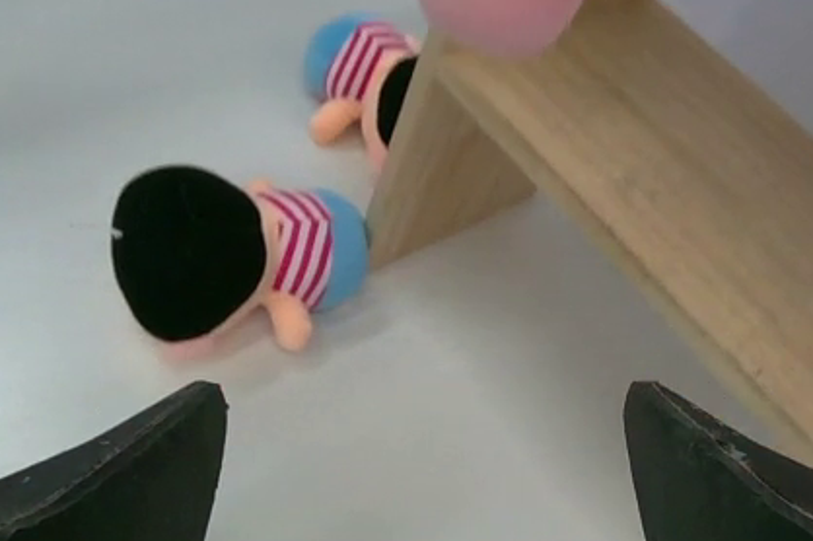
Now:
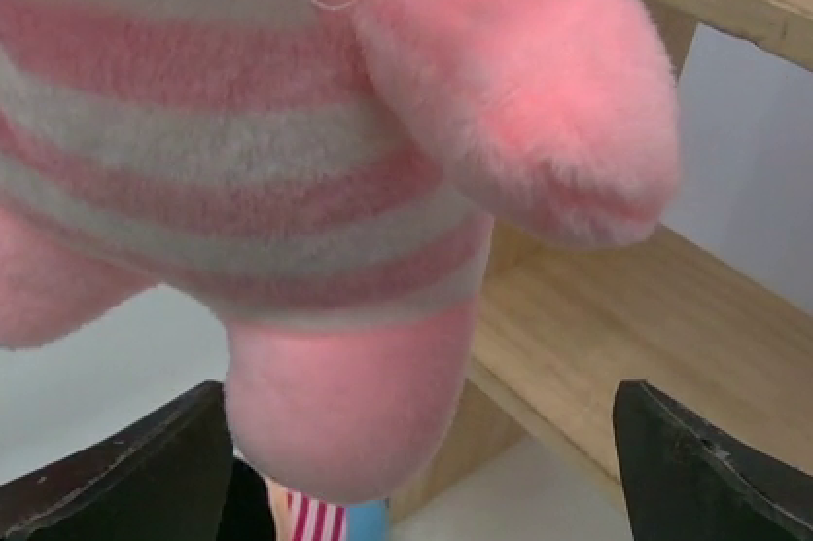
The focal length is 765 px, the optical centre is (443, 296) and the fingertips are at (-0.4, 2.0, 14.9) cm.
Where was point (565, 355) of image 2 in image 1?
[574, 117]
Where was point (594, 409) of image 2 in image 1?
[595, 172]
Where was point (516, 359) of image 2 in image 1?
[531, 114]
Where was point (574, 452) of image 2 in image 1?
[575, 203]
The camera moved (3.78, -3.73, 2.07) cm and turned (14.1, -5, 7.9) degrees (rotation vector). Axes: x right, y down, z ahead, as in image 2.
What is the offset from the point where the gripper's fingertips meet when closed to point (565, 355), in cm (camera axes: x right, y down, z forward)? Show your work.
Match in image 1: (574, 117)
Lens distortion: small
With the camera's turn undone = (574, 117) rotated by (-14.1, 5, -7.9) degrees = (626, 286)
Parallax in y = 286 - 355 = -69 px
Pixels from centre = 286 - 296 = -10 px
Depth = (focal length * move down - pixels from centre * move ahead) / parallax = (765 * (-3.73) - (-10) * 2.07) / (-69) = (-2853.45 - (-20.7)) / (-69) = -2832.75 / (-69) = 41.1 cm
Right of the camera = (x - centre x) * depth / focal length = (565 - 443) * 41.1 / 765 = 6.6 cm
Down from the camera = (y - centre y) * depth / focal length = (355 - 296) * 41.1 / 765 = 3.2 cm
Offset = (right, down, depth) - fingertips = (6.6, 3.2, 41.1) - (-0.4, 2.0, 14.9) = (7.0, 1.2, 26.2) cm
Between the fingers? no
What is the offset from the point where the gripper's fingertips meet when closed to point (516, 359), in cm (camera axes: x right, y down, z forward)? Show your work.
Match in image 1: (531, 114)
Lens distortion: small
With the camera's turn undone = (531, 114) rotated by (-14.1, 5, -7.9) degrees = (583, 289)
Parallax in y = 289 - 359 = -70 px
Pixels from centre = 289 - 296 = -7 px
Depth = (focal length * move down - pixels from centre * move ahead) / parallax = (765 * (-3.73) - (-7) * 2.07) / (-70) = (-2853.45 - (-14.49)) / (-70) = -2838.96 / (-70) = 40.6 cm
Right of the camera = (x - centre x) * depth / focal length = (516 - 443) * 40.6 / 765 = 3.9 cm
Down from the camera = (y - centre y) * depth / focal length = (359 - 296) * 40.6 / 765 = 3.3 cm
Offset = (right, down, depth) - fingertips = (3.9, 3.3, 40.6) - (-0.4, 2.0, 14.9) = (4.3, 1.3, 25.7) cm
Between the fingers? no
